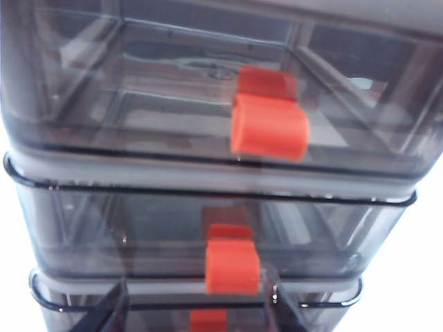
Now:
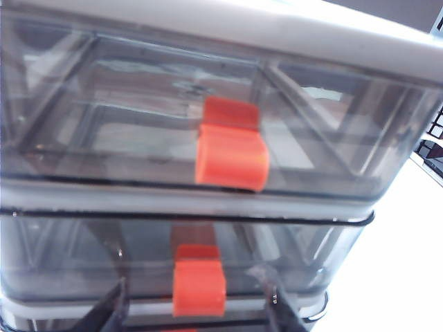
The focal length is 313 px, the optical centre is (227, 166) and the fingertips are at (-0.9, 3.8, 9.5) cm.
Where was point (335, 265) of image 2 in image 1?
[371, 250]
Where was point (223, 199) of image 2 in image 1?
[257, 175]
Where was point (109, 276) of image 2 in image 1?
[142, 253]
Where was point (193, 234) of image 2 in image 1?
[225, 214]
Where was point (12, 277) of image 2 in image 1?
[47, 254]
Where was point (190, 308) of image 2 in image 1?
[223, 286]
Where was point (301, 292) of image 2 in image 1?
[334, 277]
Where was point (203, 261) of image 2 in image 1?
[236, 241]
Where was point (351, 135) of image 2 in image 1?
[388, 115]
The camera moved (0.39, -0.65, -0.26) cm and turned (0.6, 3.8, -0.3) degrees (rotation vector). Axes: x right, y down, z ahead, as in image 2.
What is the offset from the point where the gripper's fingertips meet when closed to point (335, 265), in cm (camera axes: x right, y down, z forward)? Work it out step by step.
Same point in image 1: (371, 250)
Lens distortion: small
Without the rotation = (371, 250) rotated by (-0.6, -3.8, 0.3) degrees = (346, 252)
Disparity in y = 252 − 265 = -13 px
Pixels from centre = 252 − 166 = 86 px
Depth = (focal length × move down − pixels from centre × move ahead) / disparity = (313 × (-0.65) − 86 × (-0.26)) / (-13) = (-203.45 − (-22.36)) / (-13) = -181.09 / (-13) = 13.9 cm
Right of the camera = (x − centre x) × depth / focal length = (335 − 227) × 13.9 / 313 = 4.8 cm
Down from the camera = (y − centre y) × depth / focal length = (265 − 166) × 13.9 / 313 = 4.4 cm
Offset = (right, down, depth) − fingertips = (4.8, 4.4, 13.9) − (-0.9, 3.8, 9.5) = (5.7, 0.6, 4.4) cm
Would the fingertips close on that exact spot? no
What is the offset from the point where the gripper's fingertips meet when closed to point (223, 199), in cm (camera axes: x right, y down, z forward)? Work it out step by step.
Same point in image 1: (257, 175)
Lens distortion: small
Without the rotation = (257, 175) rotated by (-0.6, -3.8, 0.3) degrees = (236, 178)
Disparity in y = 178 − 199 = -21 px
Pixels from centre = 178 − 166 = 12 px
Depth = (focal length × move down − pixels from centre × move ahead) / disparity = (313 × (-0.65) − 12 × (-0.26)) / (-21) = (-203.45 − (-3.12)) / (-21) = -200.33 / (-21) = 9.5 cm
Right of the camera = (x − centre x) × depth / focal length = (223 − 227) × 9.5 / 313 = -0.1 cm
Down from the camera = (y − centre y) × depth / focal length = (199 − 166) × 9.5 / 313 = 1.0 cm
Offset = (right, down, depth) − fingertips = (-0.1, 1.0, 9.5) − (-0.9, 3.8, 9.5) = (0.8, -2.8, 0.0) cm
Would the fingertips close on that exact spot? no
